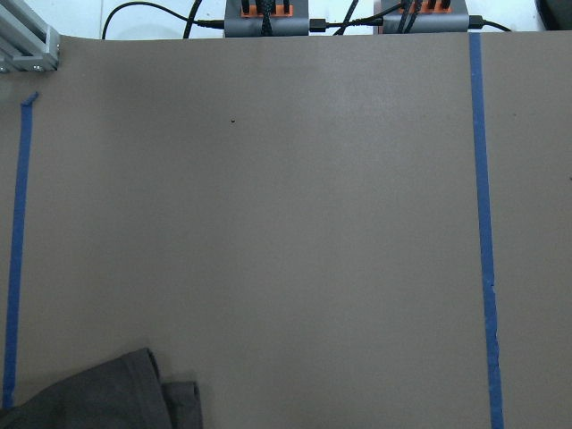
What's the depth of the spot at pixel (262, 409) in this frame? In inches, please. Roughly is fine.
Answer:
13 in.
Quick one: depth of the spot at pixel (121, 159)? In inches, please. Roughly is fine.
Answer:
14 in.
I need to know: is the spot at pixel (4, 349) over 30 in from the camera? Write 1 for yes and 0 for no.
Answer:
0
